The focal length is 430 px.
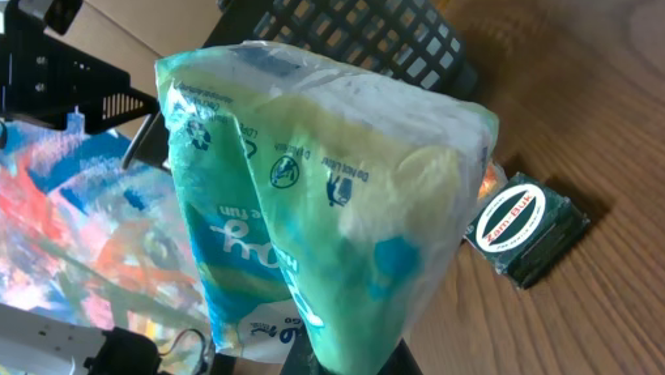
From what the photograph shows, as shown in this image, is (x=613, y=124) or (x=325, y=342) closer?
(x=325, y=342)

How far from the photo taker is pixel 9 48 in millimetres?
336

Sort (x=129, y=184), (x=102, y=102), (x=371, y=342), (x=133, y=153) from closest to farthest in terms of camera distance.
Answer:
(x=371, y=342) → (x=102, y=102) → (x=133, y=153) → (x=129, y=184)

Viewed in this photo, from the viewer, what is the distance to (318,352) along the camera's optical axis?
0.075m

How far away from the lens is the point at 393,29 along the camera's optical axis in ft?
1.504

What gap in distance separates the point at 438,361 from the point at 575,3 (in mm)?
388

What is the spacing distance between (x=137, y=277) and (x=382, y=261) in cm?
127.7

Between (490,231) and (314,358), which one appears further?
(490,231)

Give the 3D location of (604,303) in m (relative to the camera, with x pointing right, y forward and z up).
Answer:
(0.148, 0.226, -0.063)

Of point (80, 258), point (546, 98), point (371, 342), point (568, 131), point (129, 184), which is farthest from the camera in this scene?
point (80, 258)

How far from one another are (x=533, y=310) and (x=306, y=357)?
0.231m

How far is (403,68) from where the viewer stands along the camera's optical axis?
47.9 cm

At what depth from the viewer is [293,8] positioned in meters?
0.439

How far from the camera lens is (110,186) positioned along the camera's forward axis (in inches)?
41.67

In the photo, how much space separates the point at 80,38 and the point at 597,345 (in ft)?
3.348

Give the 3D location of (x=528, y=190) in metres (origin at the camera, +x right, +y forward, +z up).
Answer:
(0.135, 0.289, -0.002)

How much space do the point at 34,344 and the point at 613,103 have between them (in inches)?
24.67

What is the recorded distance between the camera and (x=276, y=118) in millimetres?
73

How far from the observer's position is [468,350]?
28.2 centimetres

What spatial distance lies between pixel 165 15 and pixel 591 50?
79.1 cm

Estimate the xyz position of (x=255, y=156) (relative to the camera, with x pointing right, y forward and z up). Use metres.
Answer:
(-0.013, 0.074, 0.005)

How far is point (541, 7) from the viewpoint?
0.497 metres

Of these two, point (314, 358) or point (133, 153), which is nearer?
point (314, 358)
